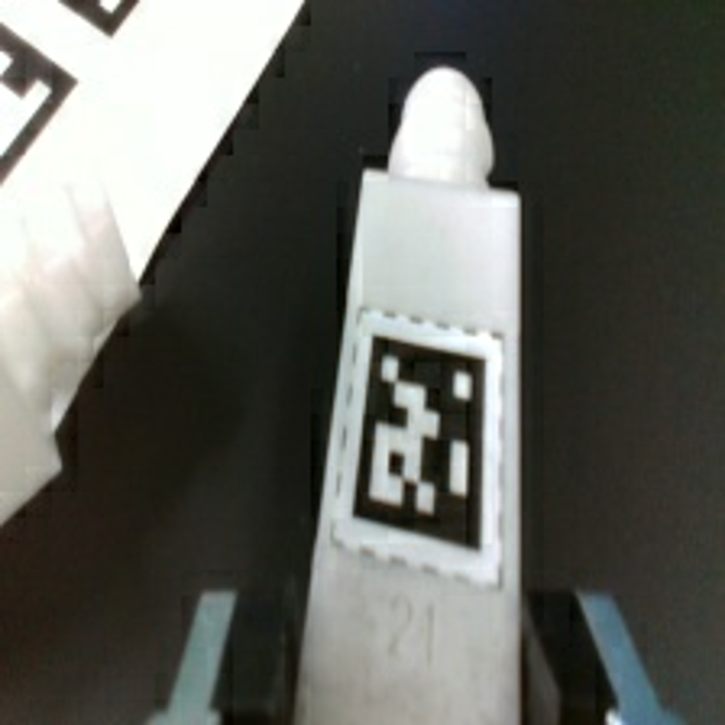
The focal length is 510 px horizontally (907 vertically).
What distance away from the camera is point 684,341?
0.418 ft

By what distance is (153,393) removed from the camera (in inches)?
4.86

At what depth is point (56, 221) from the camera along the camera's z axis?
107mm

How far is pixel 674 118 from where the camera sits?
0.154 m

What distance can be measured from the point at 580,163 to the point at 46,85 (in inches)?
6.42

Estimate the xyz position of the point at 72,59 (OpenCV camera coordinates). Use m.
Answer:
(-0.095, -0.054, 0.164)

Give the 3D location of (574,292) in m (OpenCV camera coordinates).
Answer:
(0.054, -0.009, 0.133)

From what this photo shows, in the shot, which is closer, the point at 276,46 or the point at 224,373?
the point at 224,373

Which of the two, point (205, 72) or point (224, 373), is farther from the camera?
point (205, 72)

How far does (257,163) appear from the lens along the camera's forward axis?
5.87 inches

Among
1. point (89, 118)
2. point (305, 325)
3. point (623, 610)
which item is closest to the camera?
point (623, 610)

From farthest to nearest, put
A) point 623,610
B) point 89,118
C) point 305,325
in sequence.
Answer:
point 89,118 > point 305,325 > point 623,610

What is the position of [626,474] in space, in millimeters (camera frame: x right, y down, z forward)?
(58, 15, 116)

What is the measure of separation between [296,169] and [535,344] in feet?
0.236

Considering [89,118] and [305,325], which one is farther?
[89,118]

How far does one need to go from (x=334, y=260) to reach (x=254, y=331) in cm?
2.4

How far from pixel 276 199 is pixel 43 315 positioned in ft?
0.196

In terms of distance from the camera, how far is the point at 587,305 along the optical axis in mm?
131

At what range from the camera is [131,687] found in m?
0.101

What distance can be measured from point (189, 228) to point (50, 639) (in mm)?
66

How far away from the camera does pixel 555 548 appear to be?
11.0 centimetres

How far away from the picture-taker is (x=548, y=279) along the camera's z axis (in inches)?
5.28
